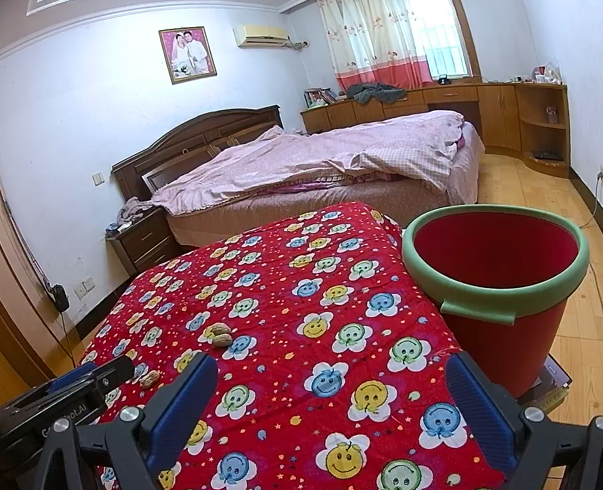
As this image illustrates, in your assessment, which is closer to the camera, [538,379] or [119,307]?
[538,379]

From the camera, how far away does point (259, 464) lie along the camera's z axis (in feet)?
0.540

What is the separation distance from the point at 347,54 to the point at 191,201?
290.0 cm

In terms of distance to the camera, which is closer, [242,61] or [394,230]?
[394,230]

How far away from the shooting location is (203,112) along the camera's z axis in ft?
8.310

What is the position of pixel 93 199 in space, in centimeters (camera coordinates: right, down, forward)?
(-161.8, -39.2, 177.7)

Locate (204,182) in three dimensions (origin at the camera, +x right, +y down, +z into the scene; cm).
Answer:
(-72.7, -47.6, 202.0)

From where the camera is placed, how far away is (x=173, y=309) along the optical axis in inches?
16.40

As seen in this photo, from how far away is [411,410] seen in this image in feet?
0.553

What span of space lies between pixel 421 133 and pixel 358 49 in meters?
2.615

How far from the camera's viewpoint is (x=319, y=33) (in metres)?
3.198

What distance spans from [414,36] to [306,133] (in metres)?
1.934

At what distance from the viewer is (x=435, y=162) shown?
865mm

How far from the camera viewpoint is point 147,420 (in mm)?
64

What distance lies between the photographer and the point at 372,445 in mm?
155

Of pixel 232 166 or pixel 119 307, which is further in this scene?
pixel 232 166

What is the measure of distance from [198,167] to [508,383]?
248.2cm

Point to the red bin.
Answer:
(496,286)
